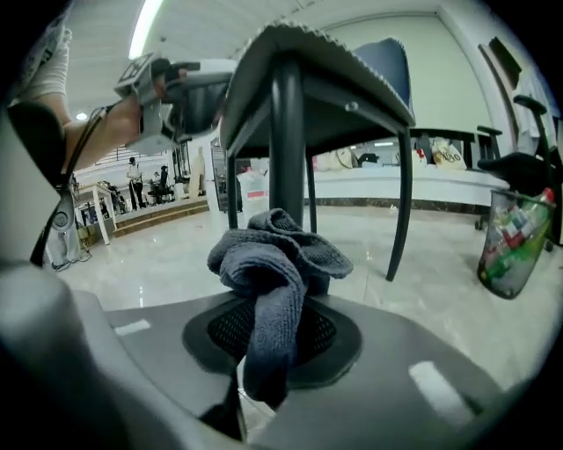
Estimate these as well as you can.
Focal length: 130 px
Depth comparison of the surface at (362, 141) and the surface at (310, 170): the farther is the surface at (310, 170).
The depth of the surface at (398, 175) is 93 centimeters.
The surface at (396, 247) appears at a camera distance of 26 centimeters.
Measured from the camera, the closer of the surface at (193, 156) and the surface at (349, 182) is the surface at (349, 182).
The distance between the lens and the surface at (322, 189) is 143 centimeters.
The distance separating the surface at (349, 182) and the surface at (322, 189) is roughly 31 centimeters.
